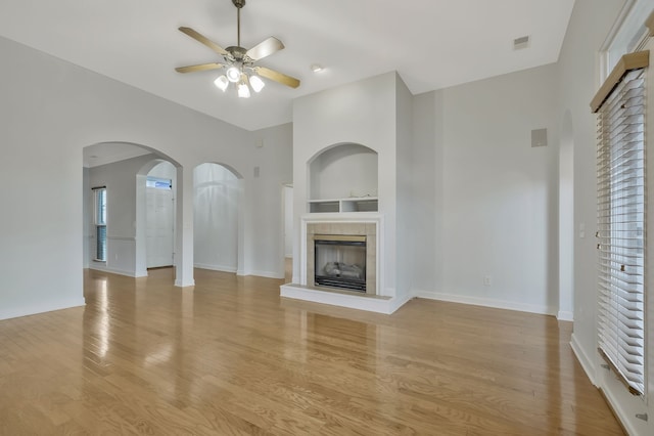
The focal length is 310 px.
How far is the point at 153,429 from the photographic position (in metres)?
1.76

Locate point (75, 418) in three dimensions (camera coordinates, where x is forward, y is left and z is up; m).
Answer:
(1.87, 1.54, -1.22)

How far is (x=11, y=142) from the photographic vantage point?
3.82 meters

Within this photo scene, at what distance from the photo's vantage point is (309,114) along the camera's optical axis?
16.9 feet

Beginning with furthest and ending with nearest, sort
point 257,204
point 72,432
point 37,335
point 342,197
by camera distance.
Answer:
1. point 257,204
2. point 342,197
3. point 37,335
4. point 72,432

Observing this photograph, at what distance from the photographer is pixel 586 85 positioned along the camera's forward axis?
262 centimetres

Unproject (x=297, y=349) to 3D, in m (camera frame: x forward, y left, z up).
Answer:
(2.89, 0.27, -1.24)

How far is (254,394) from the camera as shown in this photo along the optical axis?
6.96 ft

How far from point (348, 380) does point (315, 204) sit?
3432mm

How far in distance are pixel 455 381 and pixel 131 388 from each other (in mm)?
2375

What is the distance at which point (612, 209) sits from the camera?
6.58 ft

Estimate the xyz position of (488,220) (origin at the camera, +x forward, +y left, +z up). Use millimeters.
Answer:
(4484, -2373, -37)

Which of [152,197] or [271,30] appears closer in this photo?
[271,30]

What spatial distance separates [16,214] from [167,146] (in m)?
2.29

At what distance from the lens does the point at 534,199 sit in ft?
13.7

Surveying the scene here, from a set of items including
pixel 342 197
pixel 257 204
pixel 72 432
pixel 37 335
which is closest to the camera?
pixel 72 432

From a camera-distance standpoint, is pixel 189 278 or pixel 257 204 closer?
pixel 189 278

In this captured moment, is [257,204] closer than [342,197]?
No

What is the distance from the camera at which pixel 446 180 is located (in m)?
4.80

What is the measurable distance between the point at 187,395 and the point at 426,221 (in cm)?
401

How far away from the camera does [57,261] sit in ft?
13.8

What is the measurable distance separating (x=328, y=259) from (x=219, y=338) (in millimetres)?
2321

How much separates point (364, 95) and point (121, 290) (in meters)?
5.36
